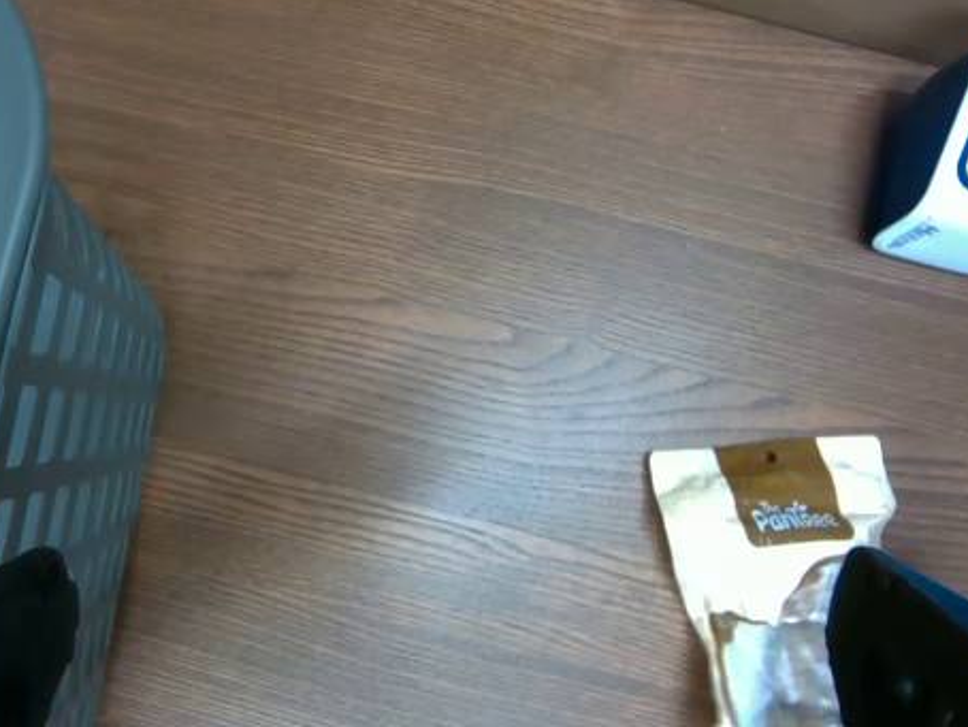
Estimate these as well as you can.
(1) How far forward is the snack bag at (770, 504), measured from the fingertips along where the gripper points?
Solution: 0.27 metres
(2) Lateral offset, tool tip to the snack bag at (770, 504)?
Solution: right 0.22 metres
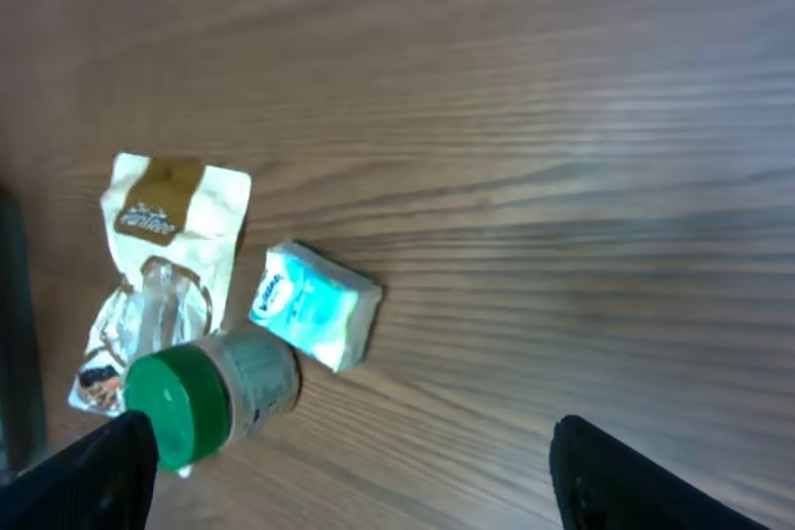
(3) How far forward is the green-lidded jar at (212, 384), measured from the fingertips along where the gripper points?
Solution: 0.14 metres
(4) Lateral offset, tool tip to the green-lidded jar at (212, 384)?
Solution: left 0.08 metres
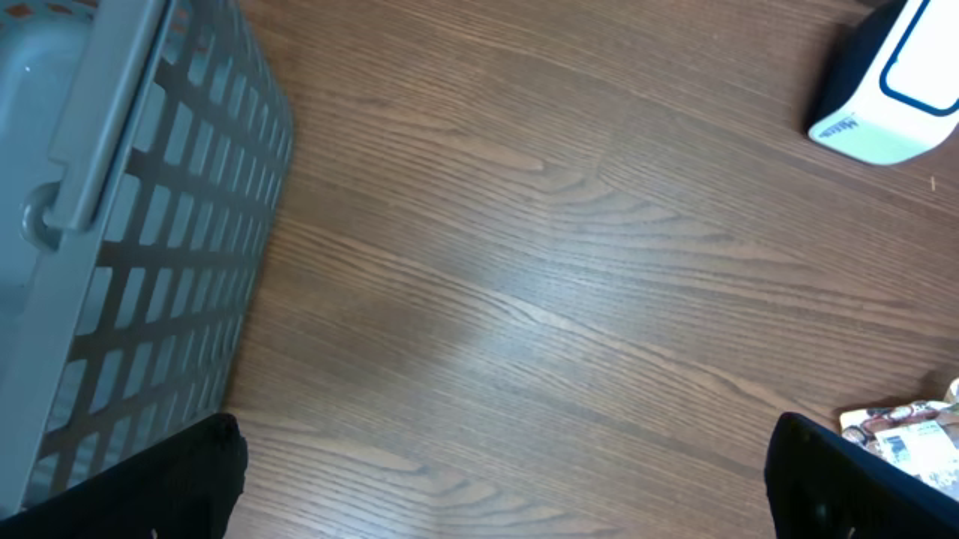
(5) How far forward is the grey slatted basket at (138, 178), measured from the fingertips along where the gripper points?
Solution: 0.11 metres
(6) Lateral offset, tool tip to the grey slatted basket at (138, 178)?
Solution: left 0.13 metres
